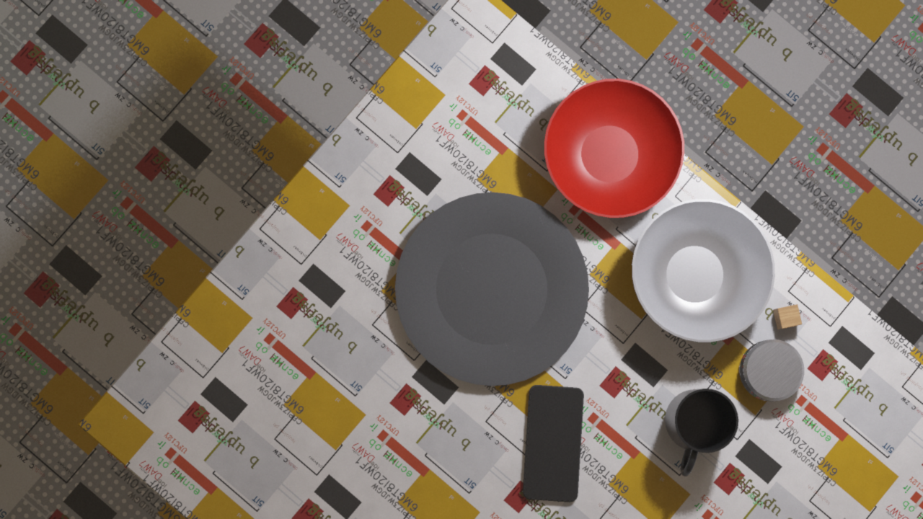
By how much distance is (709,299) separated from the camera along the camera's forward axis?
2230mm

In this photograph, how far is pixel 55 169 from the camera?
9.618 feet

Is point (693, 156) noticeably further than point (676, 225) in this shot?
Yes

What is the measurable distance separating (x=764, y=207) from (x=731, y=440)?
3.016 feet

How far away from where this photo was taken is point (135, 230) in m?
2.925

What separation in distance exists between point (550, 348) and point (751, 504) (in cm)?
35.3

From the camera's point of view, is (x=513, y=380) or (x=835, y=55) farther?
(x=835, y=55)

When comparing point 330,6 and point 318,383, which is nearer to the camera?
point 318,383

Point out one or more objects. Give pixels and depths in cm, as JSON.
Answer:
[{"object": "mug", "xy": [701, 423], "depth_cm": 221.4}, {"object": "bowl", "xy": [703, 270], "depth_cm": 223.4}]

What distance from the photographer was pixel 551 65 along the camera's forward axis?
225.9cm

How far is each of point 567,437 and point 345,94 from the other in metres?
1.006

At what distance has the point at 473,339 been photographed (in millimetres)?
2216

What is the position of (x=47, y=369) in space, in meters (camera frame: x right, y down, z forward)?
(-0.754, 0.200, 2.897)

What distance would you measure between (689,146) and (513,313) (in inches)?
34.46

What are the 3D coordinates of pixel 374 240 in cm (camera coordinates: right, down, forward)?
(-12.2, -2.7, 222.9)

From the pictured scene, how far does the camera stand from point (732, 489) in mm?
2211

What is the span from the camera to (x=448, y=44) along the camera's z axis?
7.407 feet

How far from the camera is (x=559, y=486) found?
219.6 centimetres
